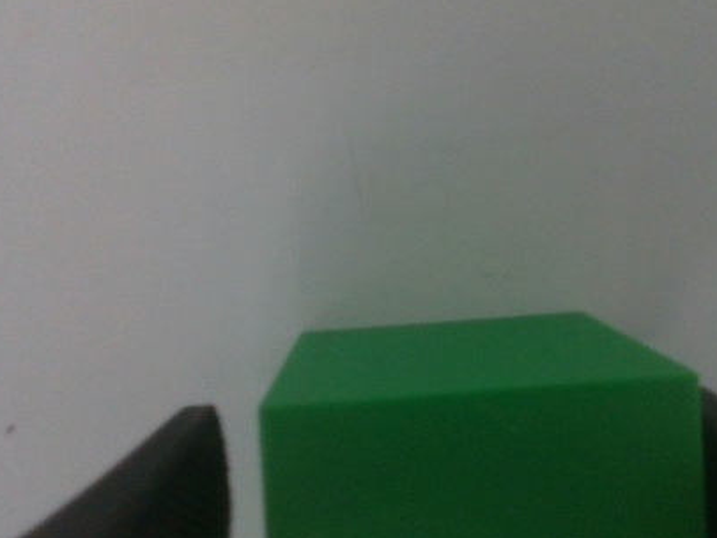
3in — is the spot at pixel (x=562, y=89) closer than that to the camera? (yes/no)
No.

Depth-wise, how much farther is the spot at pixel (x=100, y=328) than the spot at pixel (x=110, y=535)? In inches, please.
2.8in.

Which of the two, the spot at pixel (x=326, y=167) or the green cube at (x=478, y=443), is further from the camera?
The spot at pixel (x=326, y=167).

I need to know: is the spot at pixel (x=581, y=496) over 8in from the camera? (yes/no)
No.

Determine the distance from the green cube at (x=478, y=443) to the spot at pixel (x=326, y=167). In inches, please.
2.8in.

